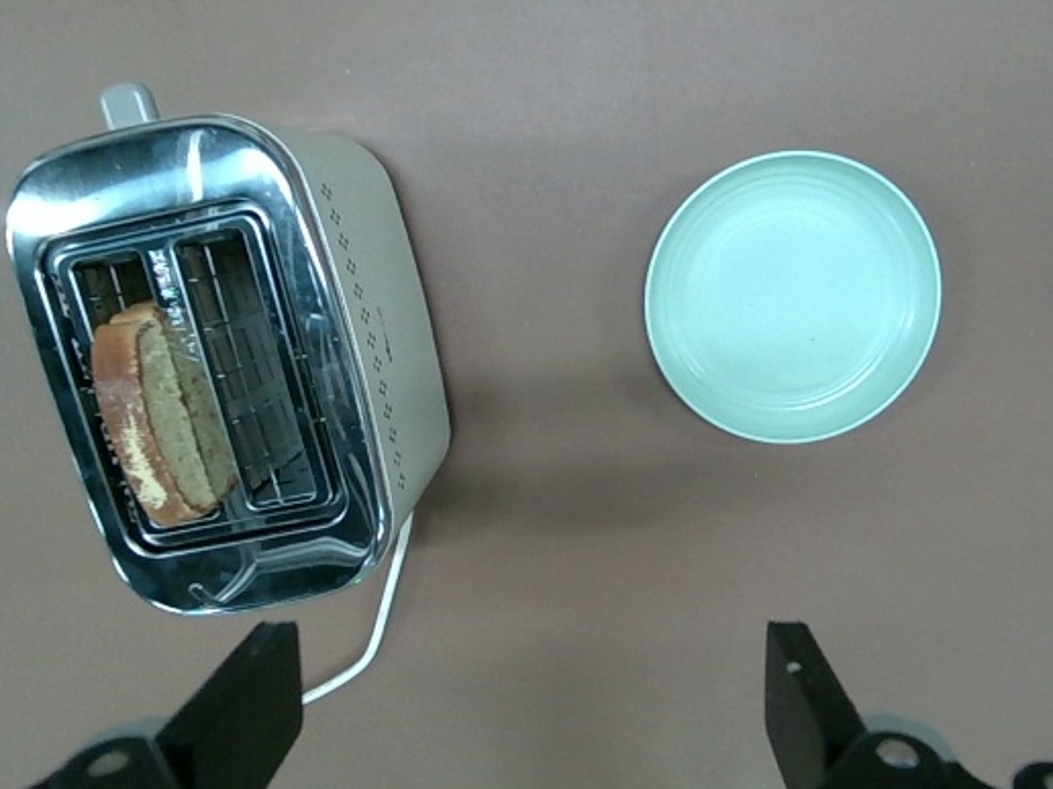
[request] Assuming grippers parked at each side edge of the image and the closer one picks things up, will the left gripper pick up the crust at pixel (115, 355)?
[reply] Yes.
[request] The toaster should sit in the middle of the final image. Trimming is not allowed, only adding canvas: which side, left or right?
[reply] Left.
[request] Pushed sideways the long way to the frame's border, which border does the crust hit, right or left?
[reply] Right.
